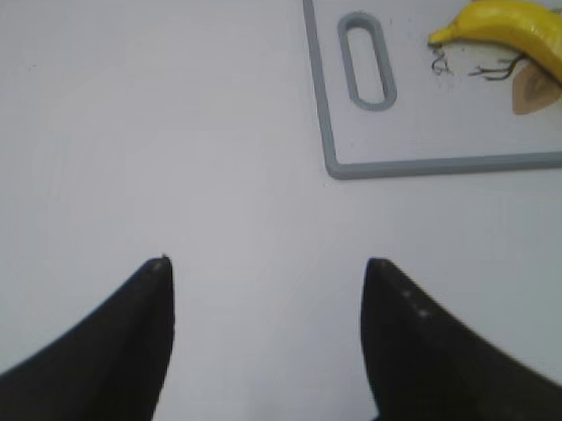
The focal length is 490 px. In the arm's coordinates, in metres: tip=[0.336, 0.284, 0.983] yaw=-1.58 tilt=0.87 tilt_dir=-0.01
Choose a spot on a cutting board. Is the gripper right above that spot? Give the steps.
Cutting board: pixel (430, 123)
Going straight down, the gripper lands at: (258, 389)
Error right in the picture ≈ 0.137 m
Error up in the picture ≈ 0.200 m
Picture right, in the arm's axes = (cos(yaw), sin(yaw)) = (cos(-1.58), sin(-1.58)) = (-0.009, -1.000)
Picture up, in the arm's axes = (-sin(yaw), cos(yaw)) = (1.000, -0.009)
Move = error right * picture right + error up * picture up = 0.137 * (-0.009, -1.000) + 0.200 * (1.000, -0.009) = (0.199, -0.139) m
Target = tip + move = (0.336, 0.284) + (0.199, -0.139) = (0.535, 0.145) m
Length of the move = sqrt(0.199^2 + (-0.139)^2) = 0.243 m
Lined up (within 0.02 m)? 0.243 >= 0.02, so no
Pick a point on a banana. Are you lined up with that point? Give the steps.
Banana: pixel (522, 25)
Going straight down, the gripper lands at: (258, 389)
Error right in the picture ≈ 0.217 m
Error up in the picture ≈ 0.281 m
Picture right, in the arm's axes = (cos(yaw), sin(yaw)) = (cos(-1.58), sin(-1.58)) = (-0.009, -1.000)
Picture up, in the arm's axes = (-sin(yaw), cos(yaw)) = (1.000, -0.009)
Move = error right * picture right + error up * picture up = 0.217 * (-0.009, -1.000) + 0.281 * (1.000, -0.009) = (0.279, -0.220) m
Target = tip + move = (0.336, 0.284) + (0.279, -0.220) = (0.615, 0.064) m
Length of the move = sqrt(0.279^2 + (-0.220)^2) = 0.355 m
Lined up (within 0.02 m)? 0.355 >= 0.02, so no
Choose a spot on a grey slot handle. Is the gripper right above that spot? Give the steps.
Grey slot handle: pixel (354, 20)
Going straight down, the gripper lands at: (258, 389)
Error right in the picture ≈ 0.084 m
Error up in the picture ≈ 0.317 m
Picture right, in the arm's axes = (cos(yaw), sin(yaw)) = (cos(-1.58), sin(-1.58)) = (-0.009, -1.000)
Picture up, in the arm's axes = (-sin(yaw), cos(yaw)) = (1.000, -0.009)
Move = error right * picture right + error up * picture up = 0.084 * (-0.009, -1.000) + 0.317 * (1.000, -0.009) = (0.316, -0.087) m
Target = tip + move = (0.336, 0.284) + (0.316, -0.087) = (0.652, 0.197) m
Length of the move = sqrt(0.316^2 + (-0.087)^2) = 0.328 m
Lined up (within 0.02 m)? 0.328 >= 0.02, so no
